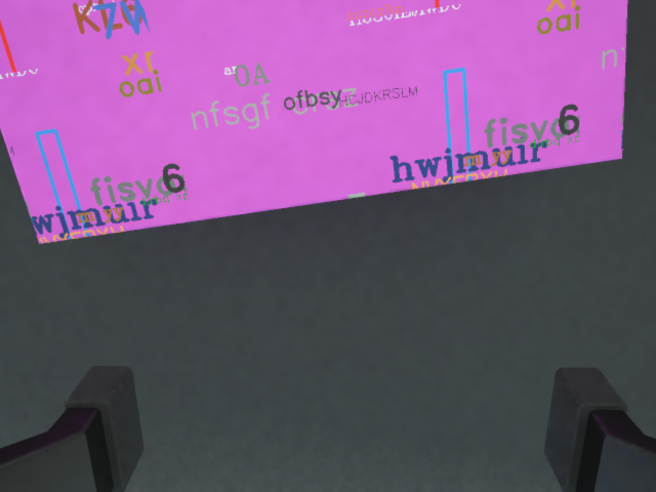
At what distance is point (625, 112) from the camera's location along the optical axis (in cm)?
19.5

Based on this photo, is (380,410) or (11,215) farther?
(380,410)

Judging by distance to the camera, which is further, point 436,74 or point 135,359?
point 135,359

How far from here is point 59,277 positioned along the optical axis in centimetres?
20.9

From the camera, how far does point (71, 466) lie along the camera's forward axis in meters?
0.118

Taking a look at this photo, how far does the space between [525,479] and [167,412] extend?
0.505 ft

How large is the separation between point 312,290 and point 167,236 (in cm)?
5.6

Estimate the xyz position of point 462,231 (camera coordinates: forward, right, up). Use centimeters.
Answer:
(20.7, 4.9, 0.5)

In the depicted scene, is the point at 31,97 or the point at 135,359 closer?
the point at 31,97

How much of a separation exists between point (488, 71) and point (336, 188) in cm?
4.6

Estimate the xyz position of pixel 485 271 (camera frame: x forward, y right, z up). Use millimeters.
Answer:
(213, 58, -9)

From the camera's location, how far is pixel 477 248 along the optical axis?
0.689ft

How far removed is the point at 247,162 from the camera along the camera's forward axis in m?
0.142

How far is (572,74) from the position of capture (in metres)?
0.137

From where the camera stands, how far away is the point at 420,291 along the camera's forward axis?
215 mm

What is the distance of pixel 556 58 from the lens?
0.446 ft

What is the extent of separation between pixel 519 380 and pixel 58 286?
180 mm
